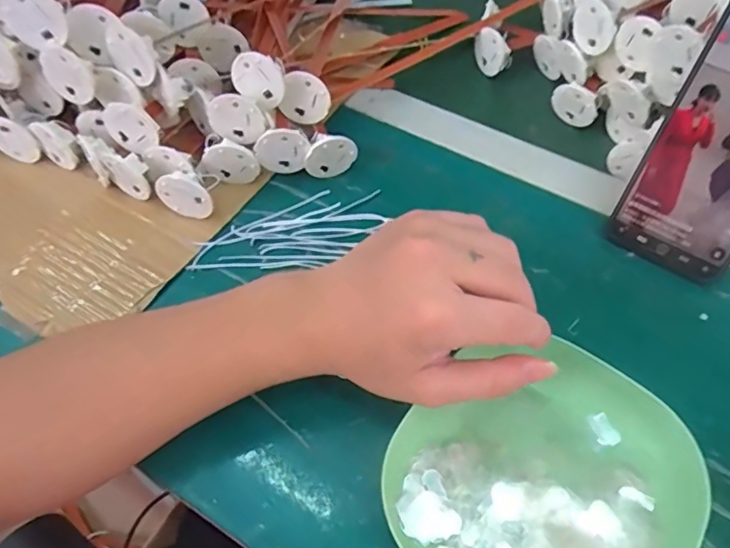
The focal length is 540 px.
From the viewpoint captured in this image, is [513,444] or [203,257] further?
[203,257]

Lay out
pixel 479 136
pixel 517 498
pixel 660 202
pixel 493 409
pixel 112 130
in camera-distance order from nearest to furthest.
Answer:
pixel 517 498 < pixel 493 409 < pixel 660 202 < pixel 112 130 < pixel 479 136

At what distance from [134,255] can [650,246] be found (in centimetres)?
34.5

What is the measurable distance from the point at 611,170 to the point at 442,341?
10.12 inches

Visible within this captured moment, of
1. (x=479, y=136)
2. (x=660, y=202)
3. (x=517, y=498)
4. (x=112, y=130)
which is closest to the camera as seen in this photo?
(x=517, y=498)

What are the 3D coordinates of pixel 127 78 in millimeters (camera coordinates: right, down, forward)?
(-157, -129, 369)

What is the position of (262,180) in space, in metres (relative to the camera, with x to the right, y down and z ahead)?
(-0.074, -0.068, 0.402)

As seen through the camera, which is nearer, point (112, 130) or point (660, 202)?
point (660, 202)

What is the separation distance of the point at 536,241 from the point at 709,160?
0.374 feet

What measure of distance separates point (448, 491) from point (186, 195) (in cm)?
24.8

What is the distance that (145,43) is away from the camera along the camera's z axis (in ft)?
1.159

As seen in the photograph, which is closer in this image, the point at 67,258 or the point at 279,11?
the point at 67,258

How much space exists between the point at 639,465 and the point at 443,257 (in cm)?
16.2

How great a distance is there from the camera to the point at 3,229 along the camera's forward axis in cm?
43.5

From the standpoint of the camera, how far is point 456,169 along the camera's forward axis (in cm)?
39.9

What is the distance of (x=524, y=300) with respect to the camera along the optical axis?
0.840 feet

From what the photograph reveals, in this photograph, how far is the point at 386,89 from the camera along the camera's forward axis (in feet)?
1.498

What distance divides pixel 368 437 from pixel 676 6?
37.2 centimetres

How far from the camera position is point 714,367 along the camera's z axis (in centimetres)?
31.8

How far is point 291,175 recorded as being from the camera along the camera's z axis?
403mm

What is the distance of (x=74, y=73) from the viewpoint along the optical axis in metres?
0.360

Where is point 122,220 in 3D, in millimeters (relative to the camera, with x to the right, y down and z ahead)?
(-176, -39, 406)

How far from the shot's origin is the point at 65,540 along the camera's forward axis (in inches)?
16.73
